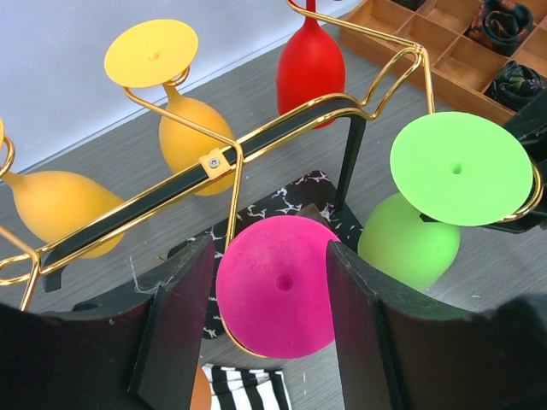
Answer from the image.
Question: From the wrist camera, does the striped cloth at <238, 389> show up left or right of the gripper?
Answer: Left.

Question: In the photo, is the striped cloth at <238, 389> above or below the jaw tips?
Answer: Below.

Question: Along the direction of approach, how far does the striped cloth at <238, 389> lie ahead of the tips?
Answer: About 0.6 cm.

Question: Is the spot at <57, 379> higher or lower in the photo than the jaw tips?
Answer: Lower.

